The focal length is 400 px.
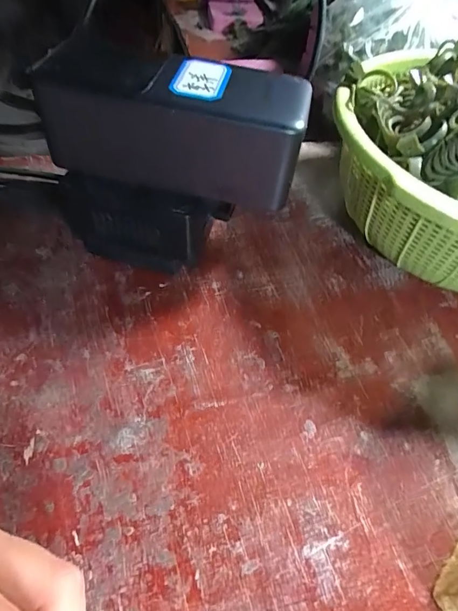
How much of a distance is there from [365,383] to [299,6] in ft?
1.71

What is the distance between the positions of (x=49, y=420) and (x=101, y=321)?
0.191 feet

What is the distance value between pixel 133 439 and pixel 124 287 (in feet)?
0.30

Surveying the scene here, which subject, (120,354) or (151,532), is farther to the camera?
(120,354)

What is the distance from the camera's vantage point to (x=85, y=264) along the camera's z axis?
246mm

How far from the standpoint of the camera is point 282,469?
0.599 feet

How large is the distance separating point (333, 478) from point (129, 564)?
0.09 metres

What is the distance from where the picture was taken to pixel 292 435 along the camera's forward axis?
0.19 meters

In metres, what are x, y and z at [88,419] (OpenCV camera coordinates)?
(-0.066, 0.054, 0.189)

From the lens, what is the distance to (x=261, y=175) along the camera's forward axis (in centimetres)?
19.8

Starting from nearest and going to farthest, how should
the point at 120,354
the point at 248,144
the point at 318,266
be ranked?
1. the point at 248,144
2. the point at 120,354
3. the point at 318,266

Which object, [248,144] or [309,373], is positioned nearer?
[248,144]

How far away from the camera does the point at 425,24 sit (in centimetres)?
30.4

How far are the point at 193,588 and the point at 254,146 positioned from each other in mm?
188

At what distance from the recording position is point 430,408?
207 millimetres

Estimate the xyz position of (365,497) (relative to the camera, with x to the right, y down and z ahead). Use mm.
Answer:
(61, 86, 179)

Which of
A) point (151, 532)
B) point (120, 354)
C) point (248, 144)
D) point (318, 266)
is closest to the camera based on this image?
point (151, 532)

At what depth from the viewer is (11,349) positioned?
0.676 feet

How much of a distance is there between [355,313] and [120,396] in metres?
0.14

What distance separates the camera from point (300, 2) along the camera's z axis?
20.21 inches

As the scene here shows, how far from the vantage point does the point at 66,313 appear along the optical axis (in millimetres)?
223

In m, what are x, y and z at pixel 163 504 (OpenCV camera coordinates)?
(-0.028, 0.085, 0.170)

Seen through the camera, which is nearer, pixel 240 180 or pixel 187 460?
pixel 187 460
